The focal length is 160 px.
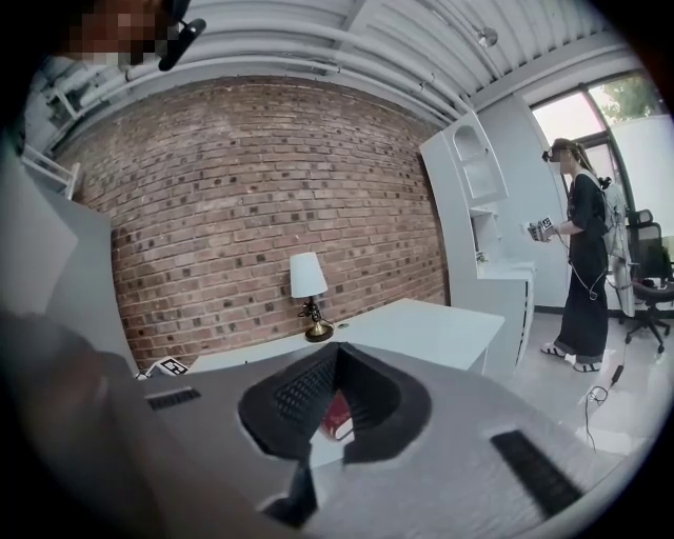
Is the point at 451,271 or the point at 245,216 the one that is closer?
the point at 245,216

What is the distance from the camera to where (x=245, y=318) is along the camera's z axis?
0.661 metres

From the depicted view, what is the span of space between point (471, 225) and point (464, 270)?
330mm

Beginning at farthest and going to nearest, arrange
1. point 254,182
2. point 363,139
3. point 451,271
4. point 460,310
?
point 451,271 → point 363,139 → point 254,182 → point 460,310

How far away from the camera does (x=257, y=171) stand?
27.42 inches

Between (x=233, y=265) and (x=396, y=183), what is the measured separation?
3.770 feet

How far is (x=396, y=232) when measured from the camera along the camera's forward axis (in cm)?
101.6

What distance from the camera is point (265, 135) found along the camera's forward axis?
707mm

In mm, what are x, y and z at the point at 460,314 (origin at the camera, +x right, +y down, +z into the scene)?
(527, 220, 573)

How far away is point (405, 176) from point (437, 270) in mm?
791

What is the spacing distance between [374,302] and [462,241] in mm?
805

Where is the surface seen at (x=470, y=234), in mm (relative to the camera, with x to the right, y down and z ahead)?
(925, -210, 925)

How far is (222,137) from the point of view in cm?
61.4

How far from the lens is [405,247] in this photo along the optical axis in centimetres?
104.3

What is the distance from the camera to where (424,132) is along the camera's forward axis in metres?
1.275

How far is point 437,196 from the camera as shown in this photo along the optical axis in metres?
1.094

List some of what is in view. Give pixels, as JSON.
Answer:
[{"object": "book", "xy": [335, 412]}]

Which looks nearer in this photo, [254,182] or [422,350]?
[422,350]
